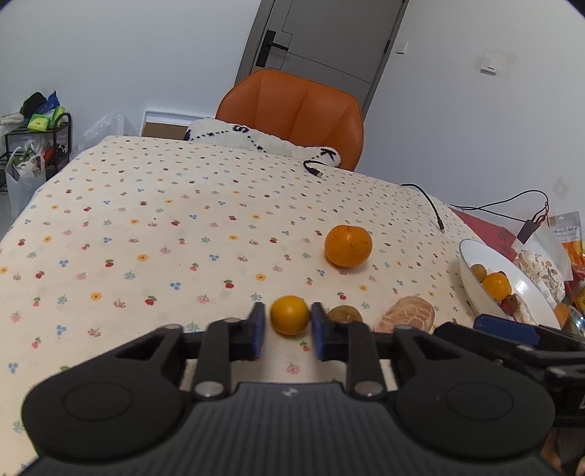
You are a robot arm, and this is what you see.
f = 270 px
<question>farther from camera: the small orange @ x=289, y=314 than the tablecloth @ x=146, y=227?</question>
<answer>No.</answer>
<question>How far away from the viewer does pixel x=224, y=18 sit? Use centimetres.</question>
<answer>108</answer>
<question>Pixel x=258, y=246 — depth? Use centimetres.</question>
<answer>23</answer>
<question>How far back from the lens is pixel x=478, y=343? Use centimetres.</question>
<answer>10</answer>
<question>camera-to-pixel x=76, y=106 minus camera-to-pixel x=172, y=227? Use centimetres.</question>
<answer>88</answer>
